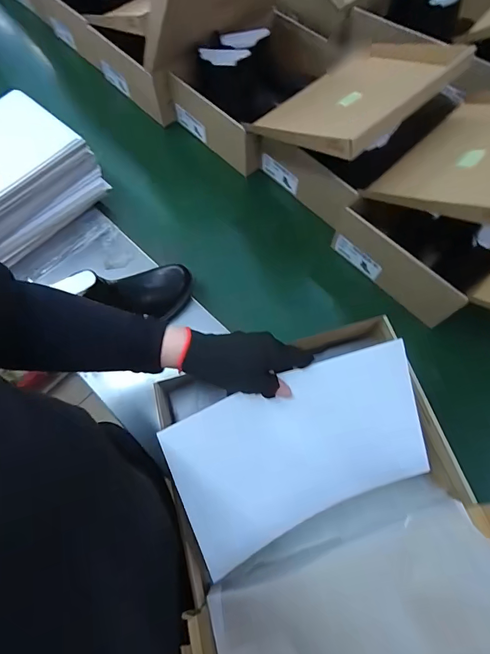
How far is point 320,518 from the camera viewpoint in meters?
0.49

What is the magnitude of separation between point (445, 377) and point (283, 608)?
466mm

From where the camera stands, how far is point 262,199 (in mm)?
801

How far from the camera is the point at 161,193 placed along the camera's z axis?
817mm

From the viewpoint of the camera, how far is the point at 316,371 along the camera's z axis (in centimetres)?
43.7

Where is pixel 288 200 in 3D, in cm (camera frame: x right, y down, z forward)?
(9.7, -28.1, 79.2)

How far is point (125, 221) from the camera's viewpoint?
30.41 inches

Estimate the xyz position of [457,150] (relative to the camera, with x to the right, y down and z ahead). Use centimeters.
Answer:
(39.7, -33.1, 65.8)

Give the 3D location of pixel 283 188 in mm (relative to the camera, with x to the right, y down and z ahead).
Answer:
(86, -311, 794)

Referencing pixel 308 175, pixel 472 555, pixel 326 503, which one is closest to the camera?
pixel 472 555

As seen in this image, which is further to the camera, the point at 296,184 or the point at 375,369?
the point at 296,184

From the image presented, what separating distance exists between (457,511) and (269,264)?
532 millimetres

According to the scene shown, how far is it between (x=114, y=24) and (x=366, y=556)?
1.02 meters

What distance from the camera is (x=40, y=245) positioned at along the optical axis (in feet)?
2.29

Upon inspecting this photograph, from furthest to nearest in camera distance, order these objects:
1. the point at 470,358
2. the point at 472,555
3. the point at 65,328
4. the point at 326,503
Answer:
the point at 470,358 > the point at 326,503 > the point at 472,555 > the point at 65,328

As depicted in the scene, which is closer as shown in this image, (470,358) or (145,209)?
(470,358)

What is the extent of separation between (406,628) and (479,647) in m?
0.06

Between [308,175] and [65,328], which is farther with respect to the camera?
[308,175]

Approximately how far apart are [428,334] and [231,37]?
2.461ft

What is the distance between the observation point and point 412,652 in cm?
37.2

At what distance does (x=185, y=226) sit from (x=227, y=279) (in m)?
0.15

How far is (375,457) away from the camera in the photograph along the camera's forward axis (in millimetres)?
482

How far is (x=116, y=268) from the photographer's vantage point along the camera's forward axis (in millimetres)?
700
